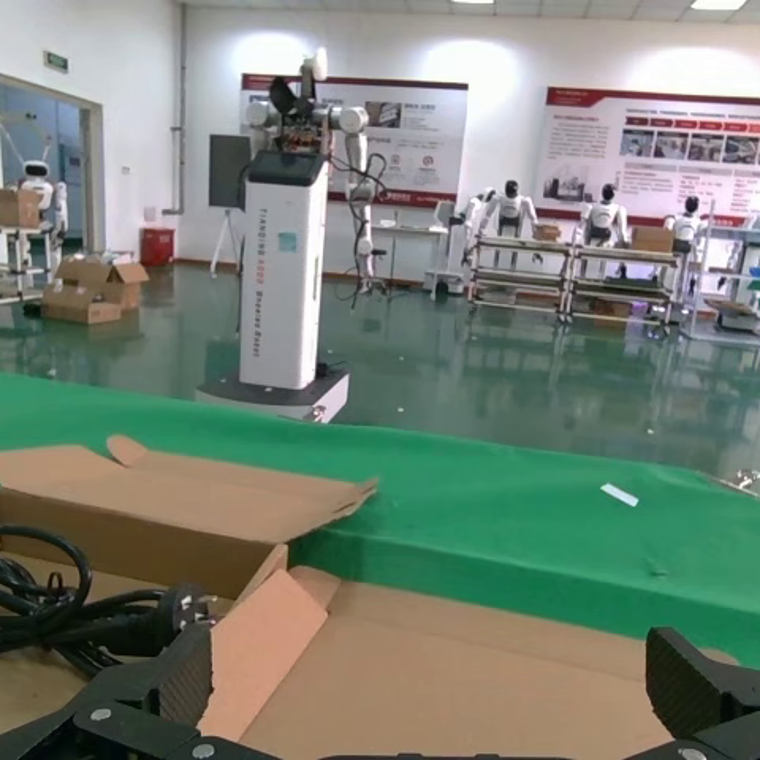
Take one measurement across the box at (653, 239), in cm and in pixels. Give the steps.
Real span ≈ 34.1 cm
Opposite edges: (633, 237), (672, 241)
Apparent span = √((672 − 633)² + (241 − 237)²) = 39 px
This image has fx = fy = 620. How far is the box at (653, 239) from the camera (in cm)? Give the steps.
Distance = focal length × real span ÷ apparent span = 620 × 34.1 ÷ 39 = 542.1 cm
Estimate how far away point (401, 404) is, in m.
3.424
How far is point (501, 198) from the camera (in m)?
6.149
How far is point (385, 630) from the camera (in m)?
0.430
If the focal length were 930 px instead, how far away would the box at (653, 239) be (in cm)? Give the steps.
Distance = focal length × real span ÷ apparent span = 930 × 34.1 ÷ 39 = 813.2 cm
